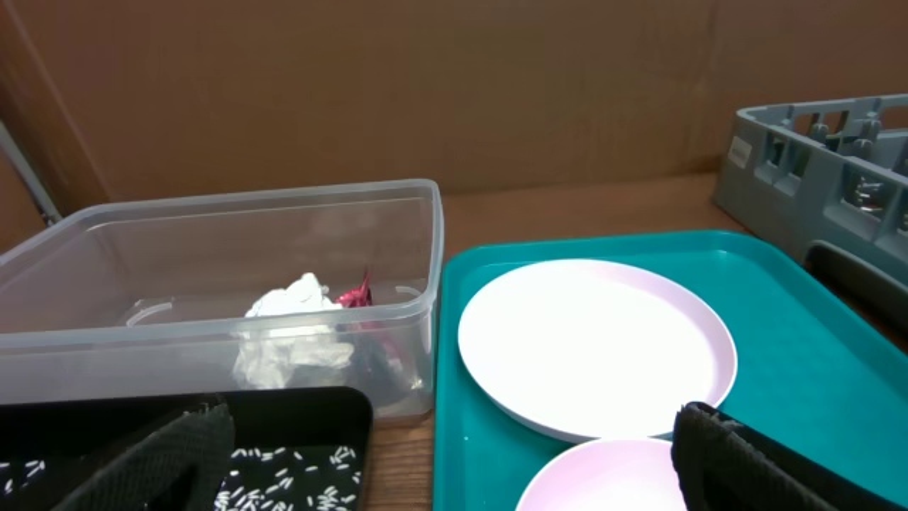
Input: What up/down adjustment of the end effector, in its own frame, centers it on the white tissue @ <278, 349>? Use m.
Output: The up/down offset of the white tissue @ <278, 349> from the tool axis, in the gripper frame, is 0.085 m down.
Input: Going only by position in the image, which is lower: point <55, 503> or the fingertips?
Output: In the image, point <55, 503> appears lower than the fingertips.
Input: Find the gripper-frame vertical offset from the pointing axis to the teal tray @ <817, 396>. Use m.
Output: The up/down offset of the teal tray @ <817, 396> from the tool axis, in the tool frame, is 0.134 m down.
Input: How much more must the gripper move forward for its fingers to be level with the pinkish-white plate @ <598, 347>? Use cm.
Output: About 20.4 cm.
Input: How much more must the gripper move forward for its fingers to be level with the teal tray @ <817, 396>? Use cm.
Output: About 15.0 cm.
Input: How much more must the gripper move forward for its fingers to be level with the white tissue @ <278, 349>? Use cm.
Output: About 13.3 cm.
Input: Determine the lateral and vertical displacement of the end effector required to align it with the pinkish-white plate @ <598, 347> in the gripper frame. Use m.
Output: It's 0.105 m to the right and 0.135 m down in the gripper's frame.
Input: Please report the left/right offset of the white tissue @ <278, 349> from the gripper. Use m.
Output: 0.096 m to the left, approximately.
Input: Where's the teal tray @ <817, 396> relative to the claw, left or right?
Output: I'm going with right.
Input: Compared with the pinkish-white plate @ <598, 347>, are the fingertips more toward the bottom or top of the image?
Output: The fingertips are closer to the bottom edge than the pinkish-white plate @ <598, 347>.
